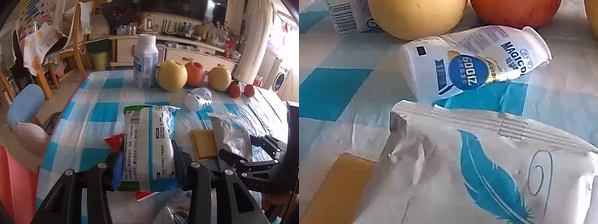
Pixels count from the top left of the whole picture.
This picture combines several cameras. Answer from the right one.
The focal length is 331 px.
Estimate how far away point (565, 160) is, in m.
0.11
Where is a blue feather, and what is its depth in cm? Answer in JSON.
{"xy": [495, 187], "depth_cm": 10.7}
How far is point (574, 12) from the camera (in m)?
0.26
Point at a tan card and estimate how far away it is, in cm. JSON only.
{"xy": [333, 207], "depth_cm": 15.3}
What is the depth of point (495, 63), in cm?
18.5
